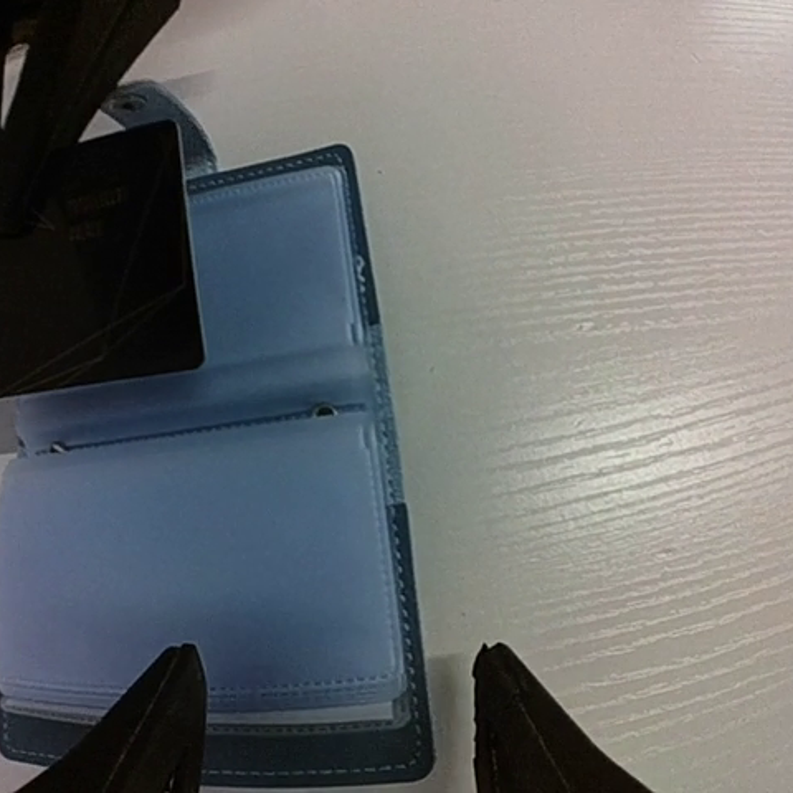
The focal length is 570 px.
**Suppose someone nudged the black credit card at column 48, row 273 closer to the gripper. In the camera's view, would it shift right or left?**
Right

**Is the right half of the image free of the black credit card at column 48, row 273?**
Yes

